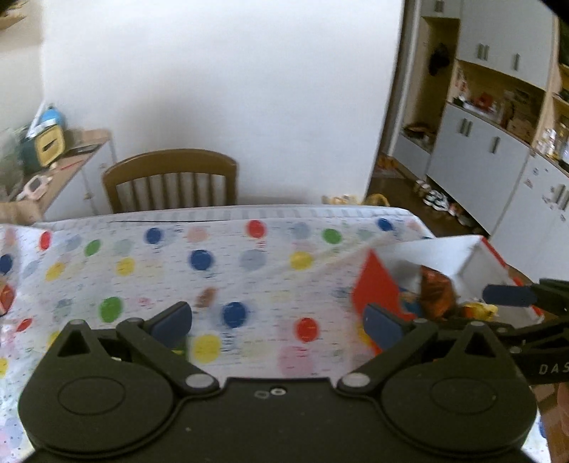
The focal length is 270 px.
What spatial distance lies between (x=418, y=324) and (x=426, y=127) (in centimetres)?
308.7

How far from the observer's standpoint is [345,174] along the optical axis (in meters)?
1.28

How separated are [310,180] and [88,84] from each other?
1.14m

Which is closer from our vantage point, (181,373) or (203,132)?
(181,373)

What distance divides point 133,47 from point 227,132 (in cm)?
56.1

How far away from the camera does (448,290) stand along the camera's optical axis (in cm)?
32.1

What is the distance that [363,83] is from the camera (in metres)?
0.98

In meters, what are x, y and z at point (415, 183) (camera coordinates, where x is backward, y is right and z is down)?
(-2.394, 1.370, -0.598)

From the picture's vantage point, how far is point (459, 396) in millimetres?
45

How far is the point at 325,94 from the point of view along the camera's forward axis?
0.99 metres

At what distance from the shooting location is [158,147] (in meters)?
1.00

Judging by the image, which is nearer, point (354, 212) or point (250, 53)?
point (354, 212)

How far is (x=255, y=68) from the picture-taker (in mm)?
878

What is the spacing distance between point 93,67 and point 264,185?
3.200 ft

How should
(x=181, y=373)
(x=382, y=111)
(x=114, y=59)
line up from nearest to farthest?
(x=181, y=373) < (x=114, y=59) < (x=382, y=111)

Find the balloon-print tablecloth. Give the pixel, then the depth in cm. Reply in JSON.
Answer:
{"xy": [213, 256], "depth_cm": 45.2}

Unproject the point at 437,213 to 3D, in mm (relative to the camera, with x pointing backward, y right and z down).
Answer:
(-2074, 1413, -259)

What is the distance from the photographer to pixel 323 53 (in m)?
0.87

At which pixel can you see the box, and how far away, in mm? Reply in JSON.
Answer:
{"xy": [376, 285], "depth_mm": 332}
